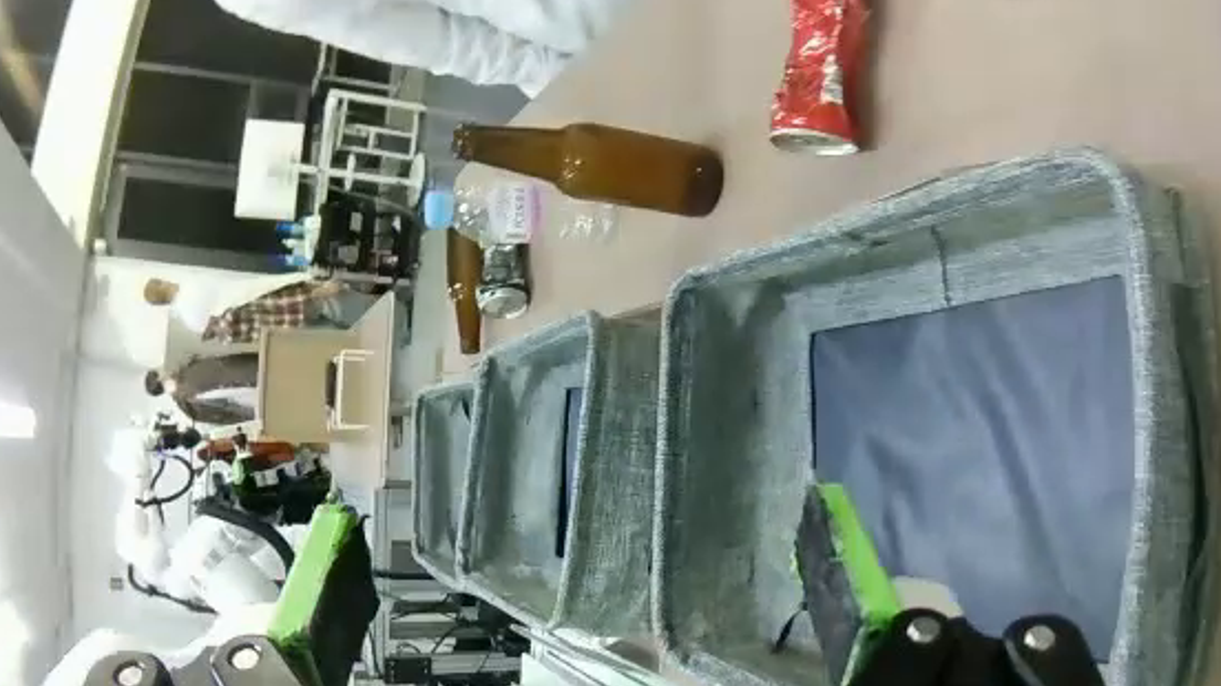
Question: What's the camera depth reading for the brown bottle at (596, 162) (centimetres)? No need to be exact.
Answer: 52 centimeters.

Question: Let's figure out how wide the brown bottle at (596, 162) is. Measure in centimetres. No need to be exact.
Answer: Around 5 centimeters, I'd say.

